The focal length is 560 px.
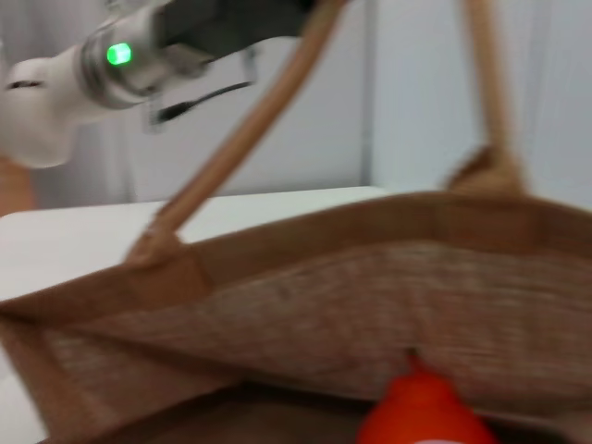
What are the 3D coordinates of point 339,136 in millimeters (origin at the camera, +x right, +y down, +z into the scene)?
(64, -149, 957)

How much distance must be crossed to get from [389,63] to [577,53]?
0.371 metres

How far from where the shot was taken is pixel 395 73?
0.849 meters

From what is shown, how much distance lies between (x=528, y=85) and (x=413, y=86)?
24.0 centimetres

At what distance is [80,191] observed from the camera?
0.922 meters

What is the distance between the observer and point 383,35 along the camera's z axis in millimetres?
868

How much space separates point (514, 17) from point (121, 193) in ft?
2.115

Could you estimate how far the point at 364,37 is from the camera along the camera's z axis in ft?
2.951

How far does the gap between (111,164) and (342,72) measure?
403mm

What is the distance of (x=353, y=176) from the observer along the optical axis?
39.08 inches

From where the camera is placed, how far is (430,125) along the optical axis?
0.779 meters

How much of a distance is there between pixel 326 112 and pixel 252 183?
17.5 centimetres

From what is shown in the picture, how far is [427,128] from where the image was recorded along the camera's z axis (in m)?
0.785

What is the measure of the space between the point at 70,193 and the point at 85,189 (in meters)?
0.025

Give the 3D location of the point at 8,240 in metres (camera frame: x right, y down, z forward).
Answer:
(-0.388, 0.022, 0.748)

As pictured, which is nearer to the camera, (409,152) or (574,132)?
(574,132)

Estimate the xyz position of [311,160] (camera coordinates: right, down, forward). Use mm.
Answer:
(16, -109, 967)

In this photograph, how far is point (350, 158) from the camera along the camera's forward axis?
3.206ft

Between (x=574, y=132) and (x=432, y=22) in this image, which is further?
(x=432, y=22)

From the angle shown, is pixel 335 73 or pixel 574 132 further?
pixel 335 73

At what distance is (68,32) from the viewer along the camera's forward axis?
0.879 meters
